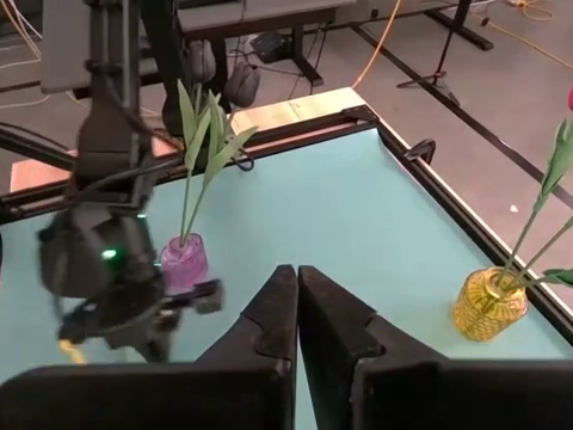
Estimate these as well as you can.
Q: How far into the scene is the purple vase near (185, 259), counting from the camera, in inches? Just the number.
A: 21.0
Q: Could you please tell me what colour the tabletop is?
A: Light blue-green
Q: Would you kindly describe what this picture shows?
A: A robot arm and a dark gripper are over a light blue-green table holding two small coloured vases with artificial-looking flowers, with cables and equipment on the floor behind.
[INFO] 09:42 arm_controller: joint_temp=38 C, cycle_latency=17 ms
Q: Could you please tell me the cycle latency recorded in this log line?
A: 17 ms
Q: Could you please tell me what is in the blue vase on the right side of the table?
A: That vase is yellow, not blue; it holds green stems and leaves.
